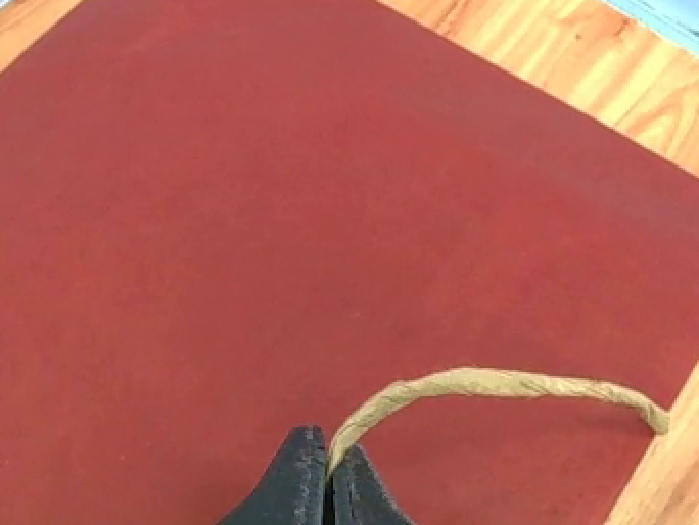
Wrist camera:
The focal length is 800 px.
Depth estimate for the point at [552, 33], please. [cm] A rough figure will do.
About 49 centimetres.

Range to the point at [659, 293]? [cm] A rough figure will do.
Roughly 43 centimetres from the viewpoint.

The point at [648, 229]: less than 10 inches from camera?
no

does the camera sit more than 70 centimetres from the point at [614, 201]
no

